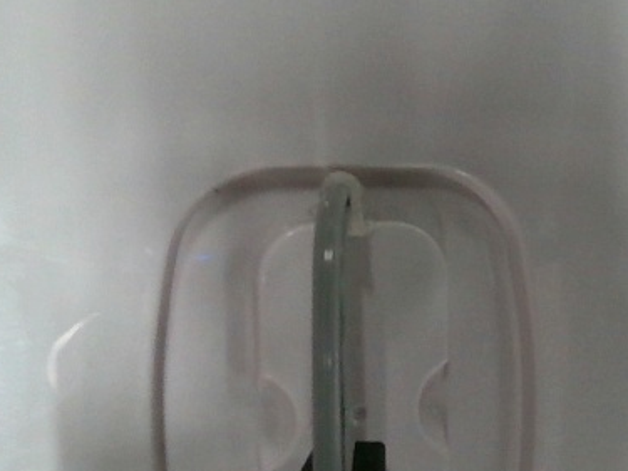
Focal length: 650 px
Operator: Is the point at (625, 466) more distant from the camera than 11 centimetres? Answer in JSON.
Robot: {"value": true}
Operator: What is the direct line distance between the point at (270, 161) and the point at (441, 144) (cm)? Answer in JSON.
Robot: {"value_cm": 6.3}
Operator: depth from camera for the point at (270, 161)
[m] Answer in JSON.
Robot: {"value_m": 0.235}
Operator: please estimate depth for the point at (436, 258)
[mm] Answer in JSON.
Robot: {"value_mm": 240}
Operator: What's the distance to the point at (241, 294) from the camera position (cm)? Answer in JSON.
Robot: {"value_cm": 22.9}
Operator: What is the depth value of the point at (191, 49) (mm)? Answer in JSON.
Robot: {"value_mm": 228}
